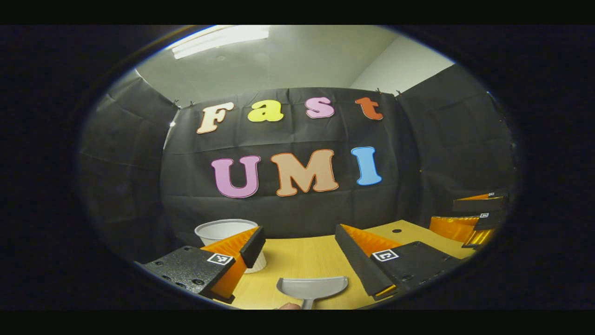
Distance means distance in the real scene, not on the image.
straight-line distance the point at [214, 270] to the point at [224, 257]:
0.6 in
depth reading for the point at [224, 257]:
2.6 in
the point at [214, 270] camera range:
2.0 in
